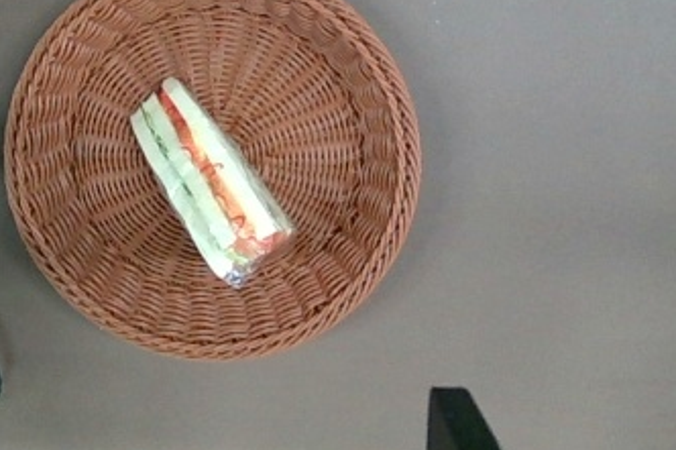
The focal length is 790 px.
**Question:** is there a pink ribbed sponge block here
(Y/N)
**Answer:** N

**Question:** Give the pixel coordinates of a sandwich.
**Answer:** (210,184)

